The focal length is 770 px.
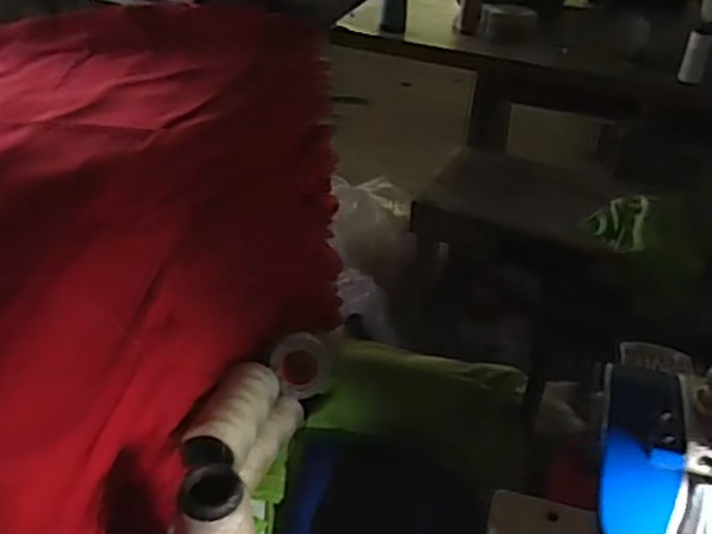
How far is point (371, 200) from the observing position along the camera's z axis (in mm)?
2067

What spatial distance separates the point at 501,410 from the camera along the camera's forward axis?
2.456ft

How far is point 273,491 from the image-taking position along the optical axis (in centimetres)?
71.2

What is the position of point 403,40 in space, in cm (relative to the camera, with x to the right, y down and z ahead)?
(11.2, -53.2, 179.6)

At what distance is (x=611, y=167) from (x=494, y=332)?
1.823 feet

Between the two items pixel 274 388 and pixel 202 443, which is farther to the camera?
pixel 274 388

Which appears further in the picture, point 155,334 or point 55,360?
point 155,334

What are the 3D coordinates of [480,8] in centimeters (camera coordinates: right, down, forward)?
(29.0, -60.4, 177.9)

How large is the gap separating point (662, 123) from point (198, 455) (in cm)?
168.0

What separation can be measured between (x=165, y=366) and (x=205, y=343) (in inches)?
2.57

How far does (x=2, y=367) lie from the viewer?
0.445 m

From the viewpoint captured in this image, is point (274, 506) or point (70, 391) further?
point (274, 506)

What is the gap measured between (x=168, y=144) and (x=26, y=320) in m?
0.188

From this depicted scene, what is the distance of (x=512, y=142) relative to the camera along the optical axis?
8.530 ft

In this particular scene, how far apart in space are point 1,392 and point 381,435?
36.6cm

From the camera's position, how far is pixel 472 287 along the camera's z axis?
6.850 ft

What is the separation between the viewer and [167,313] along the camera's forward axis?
0.599m

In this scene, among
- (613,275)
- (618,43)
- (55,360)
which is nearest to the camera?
(55,360)

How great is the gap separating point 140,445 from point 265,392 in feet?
0.455

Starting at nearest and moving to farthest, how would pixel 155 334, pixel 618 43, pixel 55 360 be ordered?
pixel 55 360, pixel 155 334, pixel 618 43

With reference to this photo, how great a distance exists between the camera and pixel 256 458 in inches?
27.37

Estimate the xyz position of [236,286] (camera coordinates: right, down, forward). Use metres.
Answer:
(-0.108, 0.018, 0.710)

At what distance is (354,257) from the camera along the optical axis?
6.865 feet
